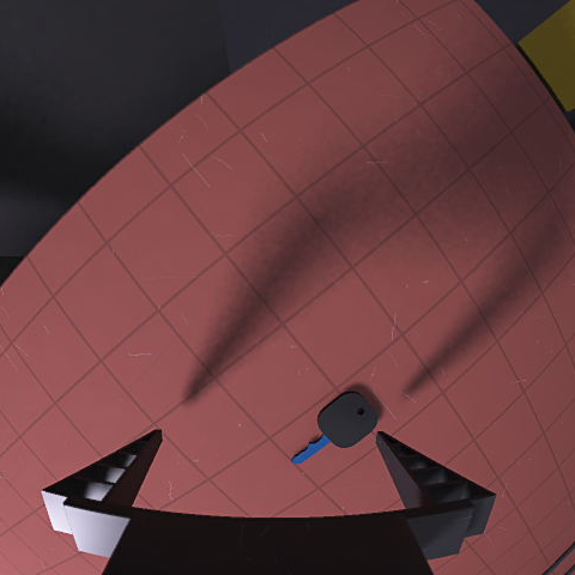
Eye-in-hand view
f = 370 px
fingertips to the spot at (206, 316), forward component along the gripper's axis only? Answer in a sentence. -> The forward distance from the fingertips along the gripper's pointing direction to the spot at (206, 316) is 0.5 in.
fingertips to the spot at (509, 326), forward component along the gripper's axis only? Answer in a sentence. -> The forward distance from the fingertips along the gripper's pointing direction to the spot at (509, 326) is 0.7 in.
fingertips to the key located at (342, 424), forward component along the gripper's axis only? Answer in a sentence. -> The forward distance from the fingertips along the gripper's pointing direction to the key located at (342, 424) is 0.4 in.
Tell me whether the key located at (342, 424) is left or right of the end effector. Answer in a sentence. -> In this image, the key located at (342, 424) sits on the gripper's right.
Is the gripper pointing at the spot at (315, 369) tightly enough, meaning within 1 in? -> no
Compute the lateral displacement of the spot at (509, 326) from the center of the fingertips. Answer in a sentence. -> The side-to-side move that centers the gripper on the spot at (509, 326) is 5.4 in right.
